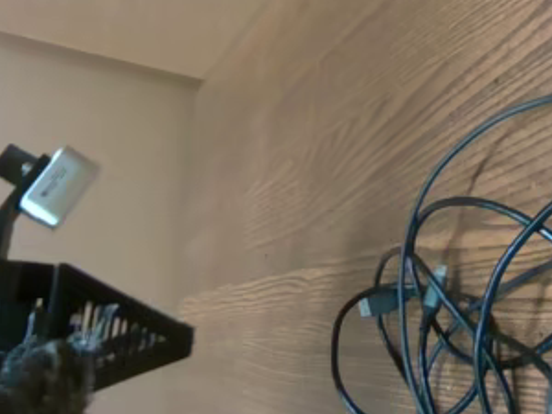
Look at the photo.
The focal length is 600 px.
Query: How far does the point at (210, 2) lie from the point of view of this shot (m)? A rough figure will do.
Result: 0.82 metres
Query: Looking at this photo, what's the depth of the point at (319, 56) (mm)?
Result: 614 millimetres
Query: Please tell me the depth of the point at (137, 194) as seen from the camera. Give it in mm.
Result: 1069 millimetres
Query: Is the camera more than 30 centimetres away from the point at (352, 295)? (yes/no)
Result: yes
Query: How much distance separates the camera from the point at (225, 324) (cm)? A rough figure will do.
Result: 80 centimetres
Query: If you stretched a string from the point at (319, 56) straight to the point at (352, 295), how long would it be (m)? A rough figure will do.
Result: 0.26 metres
